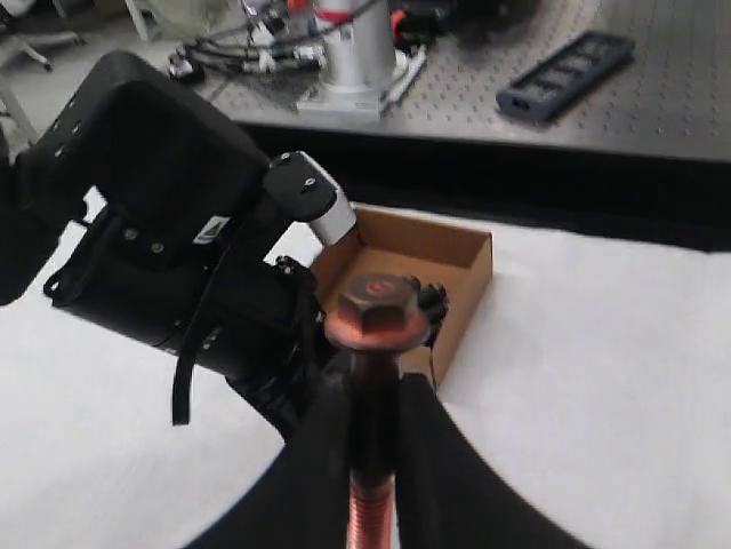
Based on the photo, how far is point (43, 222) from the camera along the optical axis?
0.225 meters

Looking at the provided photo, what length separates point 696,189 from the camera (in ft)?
1.842

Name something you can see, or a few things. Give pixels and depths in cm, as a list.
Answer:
- copper bolt [375,310]: 9.8 cm

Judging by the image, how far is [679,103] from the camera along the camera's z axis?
2.006ft

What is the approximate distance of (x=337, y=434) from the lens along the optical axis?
0.088 metres

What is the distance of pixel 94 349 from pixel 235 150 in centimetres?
40.3

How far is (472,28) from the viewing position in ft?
2.749

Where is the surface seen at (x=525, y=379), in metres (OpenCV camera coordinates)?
(0.125, 0.105, 0.455)

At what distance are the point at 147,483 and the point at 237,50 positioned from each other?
2.113 feet

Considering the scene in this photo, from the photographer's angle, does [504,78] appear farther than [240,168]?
Yes

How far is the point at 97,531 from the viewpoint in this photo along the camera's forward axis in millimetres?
416

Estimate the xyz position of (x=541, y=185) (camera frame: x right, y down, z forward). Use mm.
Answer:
(191, -71, 629)

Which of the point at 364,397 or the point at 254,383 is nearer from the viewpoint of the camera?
the point at 364,397

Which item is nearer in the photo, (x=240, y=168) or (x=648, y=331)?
(x=240, y=168)

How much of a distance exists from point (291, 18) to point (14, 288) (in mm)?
702

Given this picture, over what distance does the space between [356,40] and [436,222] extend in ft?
0.897

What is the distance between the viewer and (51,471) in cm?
46.1

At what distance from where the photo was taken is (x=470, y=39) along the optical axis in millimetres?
812
